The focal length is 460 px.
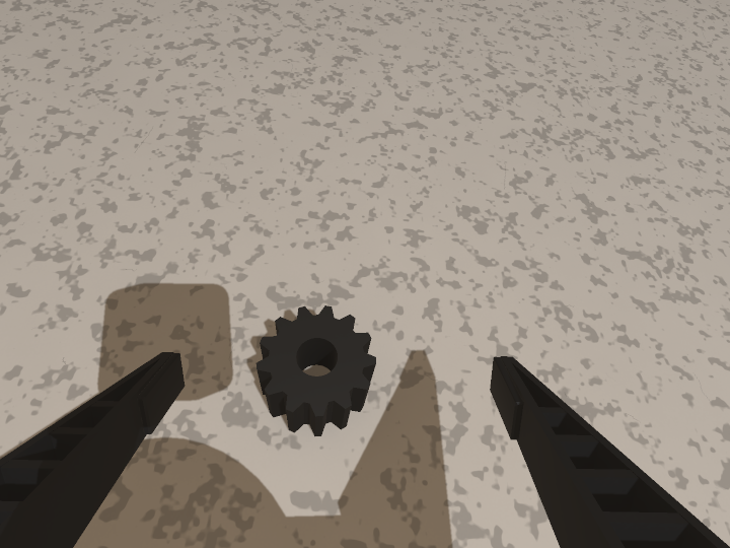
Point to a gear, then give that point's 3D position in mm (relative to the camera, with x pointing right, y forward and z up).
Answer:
(310, 350), at (-19, 162, -27)

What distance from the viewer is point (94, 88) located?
25.1 cm

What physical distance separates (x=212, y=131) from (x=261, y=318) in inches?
4.58

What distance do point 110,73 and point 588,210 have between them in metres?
0.273

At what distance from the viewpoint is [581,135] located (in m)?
0.272

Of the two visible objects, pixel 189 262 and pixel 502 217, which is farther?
pixel 502 217

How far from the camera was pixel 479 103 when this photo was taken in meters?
0.280

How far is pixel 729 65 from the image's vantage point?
338 millimetres

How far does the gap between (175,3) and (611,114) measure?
0.295 metres

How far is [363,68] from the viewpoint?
28.8 cm

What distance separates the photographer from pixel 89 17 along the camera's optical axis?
0.289 m

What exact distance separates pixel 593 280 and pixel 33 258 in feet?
0.795

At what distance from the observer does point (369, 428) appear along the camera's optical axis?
163mm

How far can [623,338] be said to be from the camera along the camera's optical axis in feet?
0.639

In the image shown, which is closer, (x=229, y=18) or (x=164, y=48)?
(x=164, y=48)

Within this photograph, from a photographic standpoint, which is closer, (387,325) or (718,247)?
(387,325)

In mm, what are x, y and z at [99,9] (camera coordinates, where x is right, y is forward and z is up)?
(-171, 295, 170)

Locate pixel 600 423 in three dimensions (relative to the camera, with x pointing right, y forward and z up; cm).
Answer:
(8.9, 17.3, -5.6)
